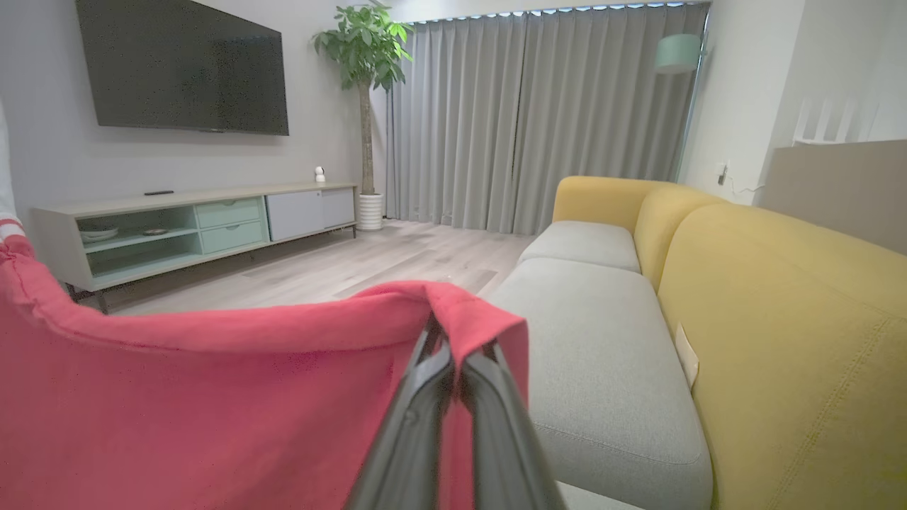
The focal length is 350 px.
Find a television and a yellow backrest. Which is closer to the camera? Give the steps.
Television: at (184, 71), depth ≈ 194.7 cm
Yellow backrest: at (793, 318), depth ≈ 49.6 cm
Depths: 49.6 < 194.7
Answer: yellow backrest
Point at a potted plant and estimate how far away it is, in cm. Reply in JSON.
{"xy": [365, 42], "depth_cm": 286.8}
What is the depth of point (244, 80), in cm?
228.4
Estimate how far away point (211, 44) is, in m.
2.050
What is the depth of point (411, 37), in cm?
360.6
